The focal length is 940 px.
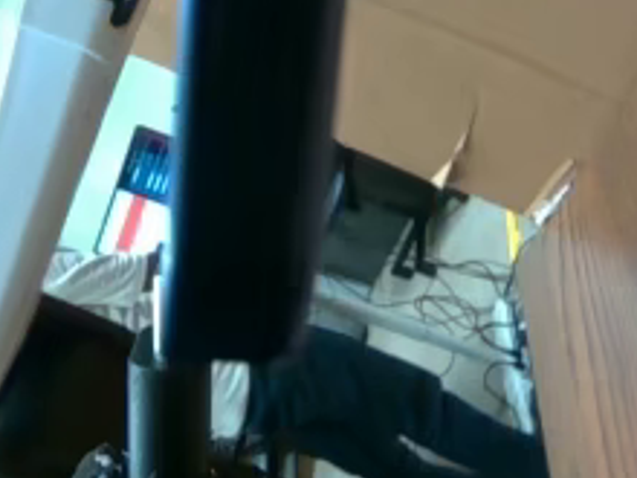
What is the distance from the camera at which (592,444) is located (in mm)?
734

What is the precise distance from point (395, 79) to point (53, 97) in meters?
0.693

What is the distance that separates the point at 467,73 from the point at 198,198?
2.917 feet

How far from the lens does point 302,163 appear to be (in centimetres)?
4.7

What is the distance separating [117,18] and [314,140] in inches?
8.17

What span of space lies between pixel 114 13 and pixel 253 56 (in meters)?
0.207

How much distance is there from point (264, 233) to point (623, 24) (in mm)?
885

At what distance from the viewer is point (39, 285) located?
0.299 m

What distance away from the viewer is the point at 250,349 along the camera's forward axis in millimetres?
49

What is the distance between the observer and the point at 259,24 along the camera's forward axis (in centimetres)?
4.4

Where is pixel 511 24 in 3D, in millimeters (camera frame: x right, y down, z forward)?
(175, -199, 881)

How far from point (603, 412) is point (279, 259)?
0.724 meters

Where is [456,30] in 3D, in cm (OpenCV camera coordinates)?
(12.6, -19.6, 88.9)

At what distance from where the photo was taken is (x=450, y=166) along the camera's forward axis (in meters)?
0.961

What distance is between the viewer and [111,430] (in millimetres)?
356

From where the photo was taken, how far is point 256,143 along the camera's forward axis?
4.6 centimetres

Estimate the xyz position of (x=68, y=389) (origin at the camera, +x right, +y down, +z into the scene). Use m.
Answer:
(-0.095, 0.057, 0.351)

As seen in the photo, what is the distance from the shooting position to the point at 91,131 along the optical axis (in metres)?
0.265
